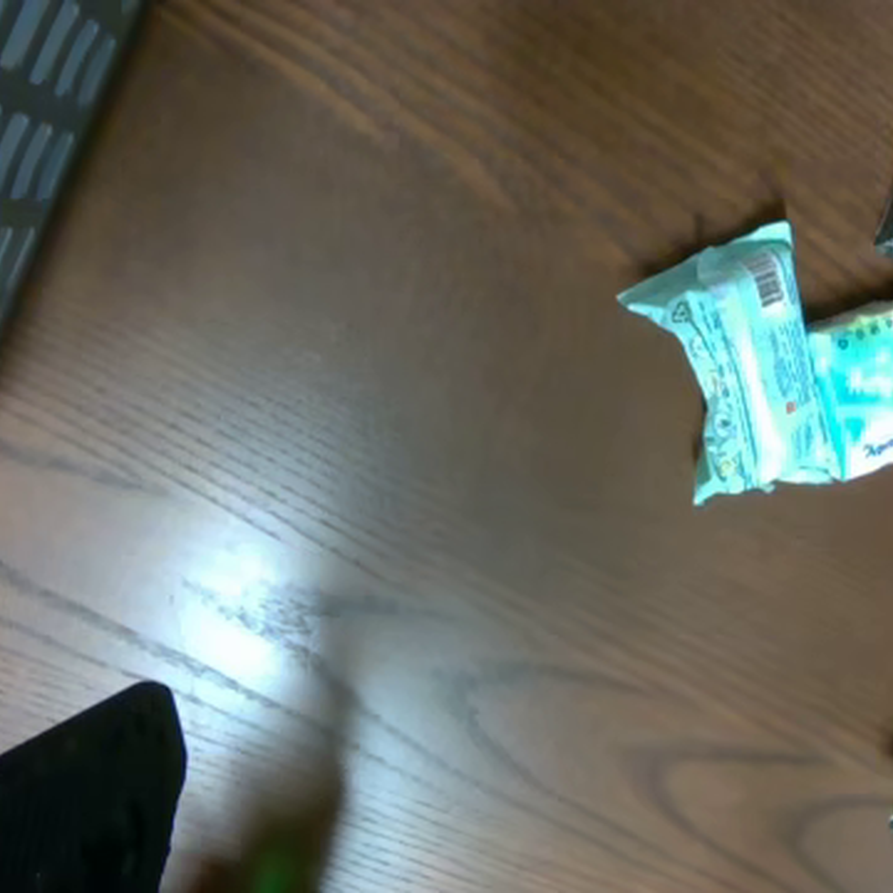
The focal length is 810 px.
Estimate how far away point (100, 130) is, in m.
0.321
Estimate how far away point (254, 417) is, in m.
0.353
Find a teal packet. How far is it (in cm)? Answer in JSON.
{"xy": [725, 298], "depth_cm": 34.5}
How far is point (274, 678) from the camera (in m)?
0.377
